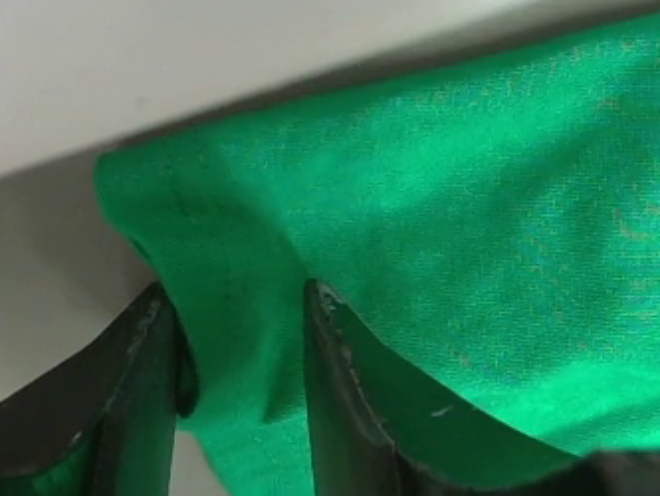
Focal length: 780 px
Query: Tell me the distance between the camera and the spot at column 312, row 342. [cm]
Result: In camera coordinates, the spot at column 312, row 342 has a depth of 12.8 centimetres.
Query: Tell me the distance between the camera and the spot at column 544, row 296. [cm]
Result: In camera coordinates, the spot at column 544, row 296 has a depth of 15.6 centimetres.
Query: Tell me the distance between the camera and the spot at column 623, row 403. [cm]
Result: In camera coordinates, the spot at column 623, row 403 has a depth of 18.4 centimetres.
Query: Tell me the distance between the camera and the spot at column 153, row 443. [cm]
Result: In camera coordinates, the spot at column 153, row 443 has a depth of 10.5 centimetres.
